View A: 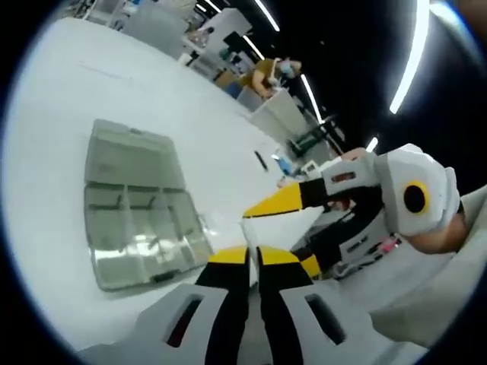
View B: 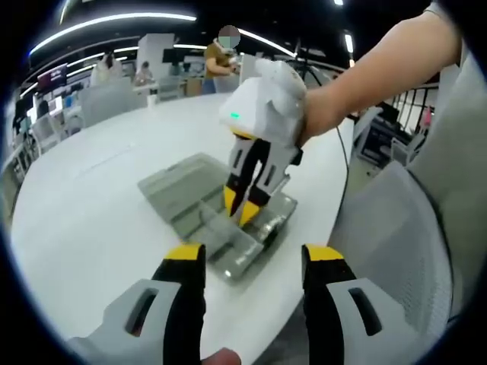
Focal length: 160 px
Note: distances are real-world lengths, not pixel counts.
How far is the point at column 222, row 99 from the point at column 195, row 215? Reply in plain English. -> Around 1.120 m, point to point.
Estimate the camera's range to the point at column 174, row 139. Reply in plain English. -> It's 0.479 m away.
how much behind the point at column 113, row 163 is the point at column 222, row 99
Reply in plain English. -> Around 0.794 m deeper.
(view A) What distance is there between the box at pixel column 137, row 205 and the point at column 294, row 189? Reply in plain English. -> Roughly 0.214 m in a straight line.
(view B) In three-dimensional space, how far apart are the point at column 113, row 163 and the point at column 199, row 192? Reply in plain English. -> Just about 0.316 m.
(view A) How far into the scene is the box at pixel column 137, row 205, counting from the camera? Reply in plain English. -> It's roughly 0.191 m from the lens.
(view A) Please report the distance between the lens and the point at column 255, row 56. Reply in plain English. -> Roughly 3.597 m.
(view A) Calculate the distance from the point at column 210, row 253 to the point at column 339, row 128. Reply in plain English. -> It comes to 5.208 m.
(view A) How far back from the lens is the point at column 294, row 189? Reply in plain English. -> I'd say 0.119 m.
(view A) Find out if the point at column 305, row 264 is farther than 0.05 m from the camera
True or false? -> True.
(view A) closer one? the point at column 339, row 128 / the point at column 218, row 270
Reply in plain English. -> That's the point at column 218, row 270.
